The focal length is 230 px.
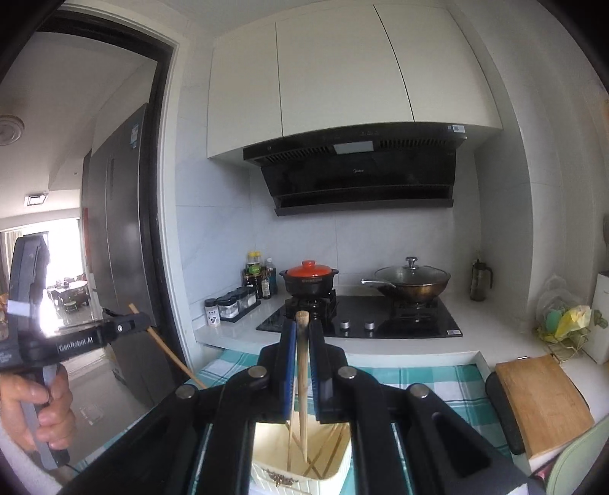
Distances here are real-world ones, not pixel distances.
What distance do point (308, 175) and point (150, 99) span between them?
2.715ft

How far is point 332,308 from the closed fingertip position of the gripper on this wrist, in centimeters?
89.0

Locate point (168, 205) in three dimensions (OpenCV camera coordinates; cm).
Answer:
(-48.6, -21.5, 74.3)

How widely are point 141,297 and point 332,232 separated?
1.004m

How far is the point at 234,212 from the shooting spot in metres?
1.162

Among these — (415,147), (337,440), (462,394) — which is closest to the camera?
(337,440)

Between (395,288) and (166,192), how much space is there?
0.887 meters

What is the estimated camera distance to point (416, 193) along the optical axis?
3.089 ft

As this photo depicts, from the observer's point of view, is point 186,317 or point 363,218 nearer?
point 186,317

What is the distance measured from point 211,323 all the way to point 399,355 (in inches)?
28.13

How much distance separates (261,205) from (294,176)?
346 mm

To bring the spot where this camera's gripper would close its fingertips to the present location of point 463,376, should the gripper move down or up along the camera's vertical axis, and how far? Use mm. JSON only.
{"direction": "down", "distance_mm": 286}

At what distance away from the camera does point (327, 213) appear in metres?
1.192

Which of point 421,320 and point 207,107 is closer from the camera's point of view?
point 421,320

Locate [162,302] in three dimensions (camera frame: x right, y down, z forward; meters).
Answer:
(-0.548, 0.153, 0.807)

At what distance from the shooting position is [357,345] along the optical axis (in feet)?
2.270

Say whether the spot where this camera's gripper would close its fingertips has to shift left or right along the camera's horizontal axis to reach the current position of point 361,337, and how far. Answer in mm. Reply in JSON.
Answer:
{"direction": "right", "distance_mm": 201}

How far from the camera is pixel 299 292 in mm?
950

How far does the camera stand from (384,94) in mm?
649

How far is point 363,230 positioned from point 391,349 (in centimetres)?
66.3

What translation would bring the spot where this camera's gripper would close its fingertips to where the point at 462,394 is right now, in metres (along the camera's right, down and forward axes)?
(0.417, 0.303, 0.297)

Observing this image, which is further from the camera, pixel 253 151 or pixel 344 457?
pixel 253 151

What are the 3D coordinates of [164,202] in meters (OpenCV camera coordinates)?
(-0.493, -0.220, 0.726)

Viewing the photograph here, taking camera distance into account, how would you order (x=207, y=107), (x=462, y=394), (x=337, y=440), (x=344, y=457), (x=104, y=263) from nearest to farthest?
(x=344, y=457) → (x=337, y=440) → (x=462, y=394) → (x=207, y=107) → (x=104, y=263)

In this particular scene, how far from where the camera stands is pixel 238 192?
1188 mm

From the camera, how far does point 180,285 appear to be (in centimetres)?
80.6

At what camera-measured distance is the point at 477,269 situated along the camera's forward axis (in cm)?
85.6
